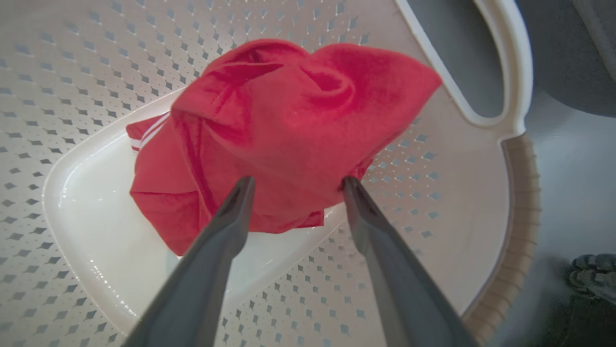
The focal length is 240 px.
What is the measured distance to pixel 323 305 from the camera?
0.544 feet

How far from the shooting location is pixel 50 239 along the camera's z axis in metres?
0.169

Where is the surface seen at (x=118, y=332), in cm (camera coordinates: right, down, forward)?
(-15.1, 13.0, 17.5)

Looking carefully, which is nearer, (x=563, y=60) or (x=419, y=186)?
(x=419, y=186)

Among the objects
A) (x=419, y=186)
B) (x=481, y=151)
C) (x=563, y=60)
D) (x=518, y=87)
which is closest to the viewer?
(x=518, y=87)

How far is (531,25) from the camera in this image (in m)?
0.234

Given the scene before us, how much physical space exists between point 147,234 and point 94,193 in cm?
5.7

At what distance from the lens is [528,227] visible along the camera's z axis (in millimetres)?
101

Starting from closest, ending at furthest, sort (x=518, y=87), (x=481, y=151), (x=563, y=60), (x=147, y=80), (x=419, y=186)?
(x=518, y=87) < (x=481, y=151) < (x=419, y=186) < (x=147, y=80) < (x=563, y=60)

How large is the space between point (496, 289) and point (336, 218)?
14.0 centimetres

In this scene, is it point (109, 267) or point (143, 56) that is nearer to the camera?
point (143, 56)

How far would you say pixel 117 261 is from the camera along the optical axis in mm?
192

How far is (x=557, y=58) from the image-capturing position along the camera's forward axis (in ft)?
0.759

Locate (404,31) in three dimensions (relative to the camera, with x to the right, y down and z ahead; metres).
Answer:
(0.052, -0.074, 0.126)

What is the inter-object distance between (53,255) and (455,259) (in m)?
0.276

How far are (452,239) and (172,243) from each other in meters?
0.194

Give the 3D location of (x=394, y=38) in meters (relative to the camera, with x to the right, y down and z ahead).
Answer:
(0.049, -0.074, 0.132)

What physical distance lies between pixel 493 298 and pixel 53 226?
293 millimetres

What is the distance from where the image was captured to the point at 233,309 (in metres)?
0.199

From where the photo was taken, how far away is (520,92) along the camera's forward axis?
9.7 centimetres

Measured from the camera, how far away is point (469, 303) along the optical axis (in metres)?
0.098

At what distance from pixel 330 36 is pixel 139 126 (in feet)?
0.531

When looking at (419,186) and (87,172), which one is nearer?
(419,186)
